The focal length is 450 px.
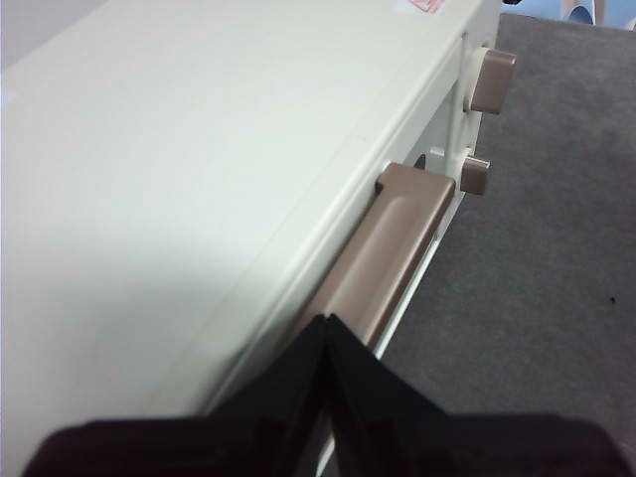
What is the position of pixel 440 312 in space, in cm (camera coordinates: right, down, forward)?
(8.8, 5.6, 34.6)

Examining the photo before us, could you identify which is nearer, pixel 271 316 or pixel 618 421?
pixel 271 316

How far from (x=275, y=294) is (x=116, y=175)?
8.5 centimetres

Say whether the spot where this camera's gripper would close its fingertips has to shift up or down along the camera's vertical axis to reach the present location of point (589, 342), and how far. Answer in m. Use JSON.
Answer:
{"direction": "down", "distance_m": 0.043}

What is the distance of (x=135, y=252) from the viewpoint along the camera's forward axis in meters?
0.154

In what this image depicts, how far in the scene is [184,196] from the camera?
165mm

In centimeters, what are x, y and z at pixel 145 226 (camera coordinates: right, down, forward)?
(-6.3, -0.5, 15.9)

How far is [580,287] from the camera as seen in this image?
0.344 m

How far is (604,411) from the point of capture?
291mm

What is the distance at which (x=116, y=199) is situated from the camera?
0.550 feet

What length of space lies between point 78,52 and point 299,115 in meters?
0.126

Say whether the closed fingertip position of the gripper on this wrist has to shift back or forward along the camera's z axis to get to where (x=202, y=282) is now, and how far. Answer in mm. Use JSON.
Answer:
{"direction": "forward", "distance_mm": 21}

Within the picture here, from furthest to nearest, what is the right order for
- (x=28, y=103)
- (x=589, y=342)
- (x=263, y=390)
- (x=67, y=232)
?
1. (x=589, y=342)
2. (x=28, y=103)
3. (x=67, y=232)
4. (x=263, y=390)

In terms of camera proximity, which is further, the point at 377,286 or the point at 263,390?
the point at 377,286

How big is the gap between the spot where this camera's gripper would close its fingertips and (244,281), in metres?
0.037

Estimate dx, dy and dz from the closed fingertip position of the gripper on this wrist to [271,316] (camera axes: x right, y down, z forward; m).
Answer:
(-0.017, -0.006, 0.015)

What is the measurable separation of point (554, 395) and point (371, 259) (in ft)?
0.726

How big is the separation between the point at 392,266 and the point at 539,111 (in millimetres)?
393

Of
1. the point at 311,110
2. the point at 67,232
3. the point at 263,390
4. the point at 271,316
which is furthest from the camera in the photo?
the point at 311,110

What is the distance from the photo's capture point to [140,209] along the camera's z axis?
16.4 cm

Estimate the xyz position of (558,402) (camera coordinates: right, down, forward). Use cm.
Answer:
(15.4, 10.8, 29.8)

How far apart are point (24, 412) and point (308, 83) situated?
154 millimetres

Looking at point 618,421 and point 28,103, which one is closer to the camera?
point 28,103

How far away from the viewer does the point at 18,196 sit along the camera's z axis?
0.573 ft

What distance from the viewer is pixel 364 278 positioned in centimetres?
15.2

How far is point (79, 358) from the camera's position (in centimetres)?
13.5

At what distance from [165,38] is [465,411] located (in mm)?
286
